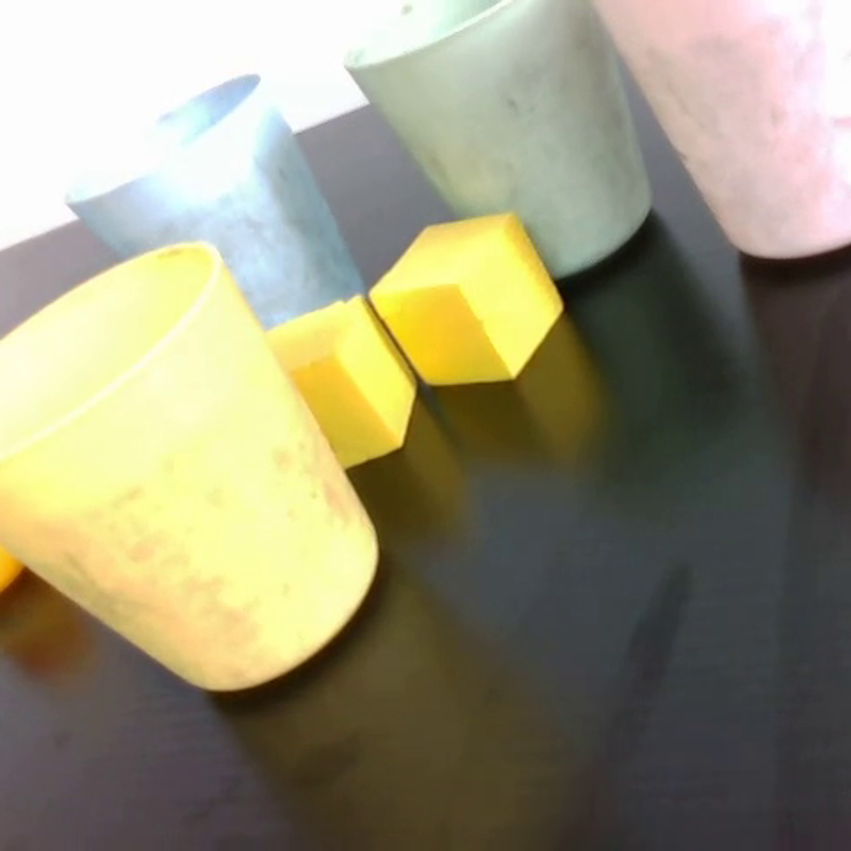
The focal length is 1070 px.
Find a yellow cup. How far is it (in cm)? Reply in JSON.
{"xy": [162, 470], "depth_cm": 20.0}
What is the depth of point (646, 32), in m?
0.242
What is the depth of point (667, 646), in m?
0.202
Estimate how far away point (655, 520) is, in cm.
22.9
